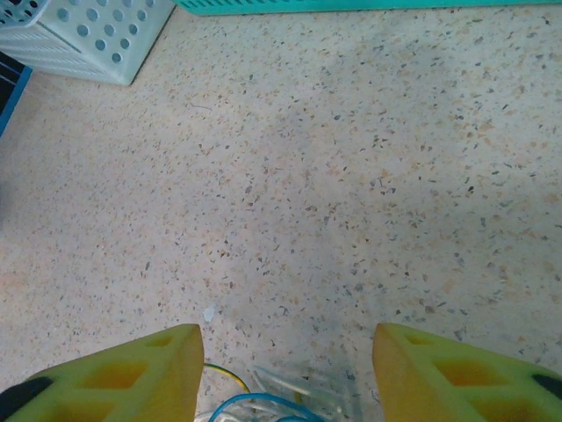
Question: In gripper-forward terms, how far away is the white perforated basket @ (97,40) from the tips? Roughly is fine.
Answer: 24 centimeters.

Question: The white perforated basket sideways from the fingers: how far? Roughly is fine.
Answer: Left by 15 centimeters.

Question: up or down in the cam view to aim at the white perforated basket
Answer: Up.

